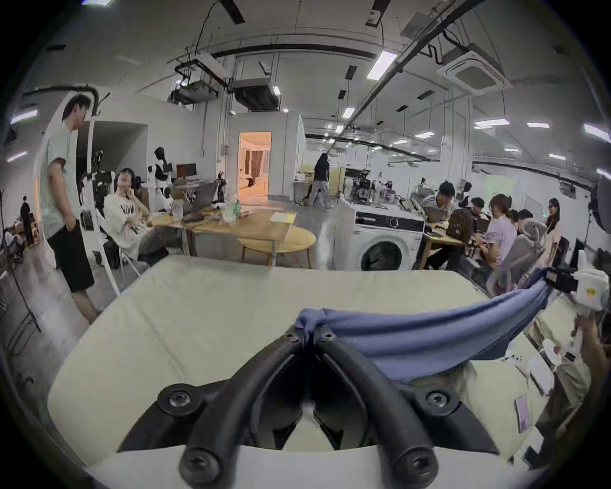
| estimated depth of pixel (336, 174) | 20.9ft |
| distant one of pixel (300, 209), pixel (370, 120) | Pixel (370, 120) |
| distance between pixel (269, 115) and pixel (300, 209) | 10.9ft |
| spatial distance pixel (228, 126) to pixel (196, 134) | 3.7ft |
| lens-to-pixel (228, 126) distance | 15.8ft |
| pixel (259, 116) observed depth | 15.9ft |
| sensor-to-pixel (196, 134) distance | 13.9ft |
